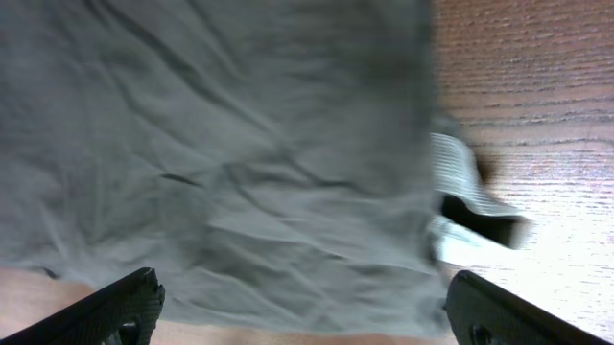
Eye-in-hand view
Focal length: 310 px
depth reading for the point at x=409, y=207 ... 7 inches.
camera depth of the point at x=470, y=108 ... 6 inches.
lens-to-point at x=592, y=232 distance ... 6 inches.
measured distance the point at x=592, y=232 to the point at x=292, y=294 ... 7 inches.
